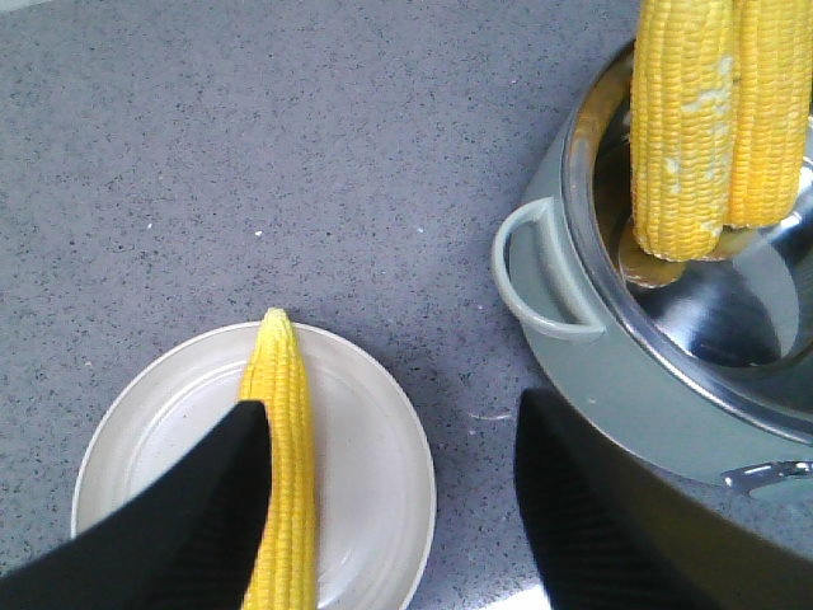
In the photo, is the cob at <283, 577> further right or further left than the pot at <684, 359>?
left
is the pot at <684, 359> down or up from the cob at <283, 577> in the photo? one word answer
up
